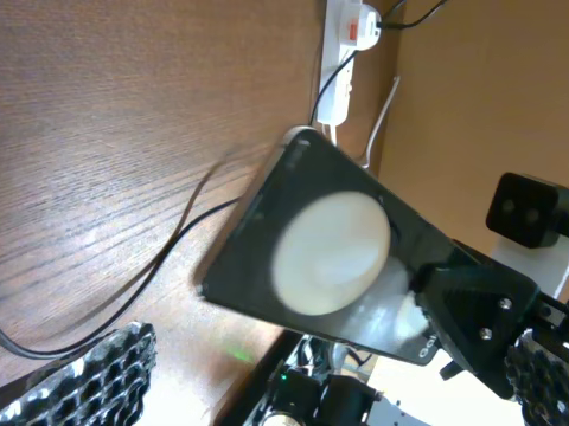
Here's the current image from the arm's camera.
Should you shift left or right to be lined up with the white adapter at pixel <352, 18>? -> right
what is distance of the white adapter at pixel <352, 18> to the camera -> ~45 cm
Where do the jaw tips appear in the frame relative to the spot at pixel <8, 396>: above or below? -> above
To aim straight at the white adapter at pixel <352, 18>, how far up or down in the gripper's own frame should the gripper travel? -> up 8 cm
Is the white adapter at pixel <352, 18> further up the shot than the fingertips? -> yes
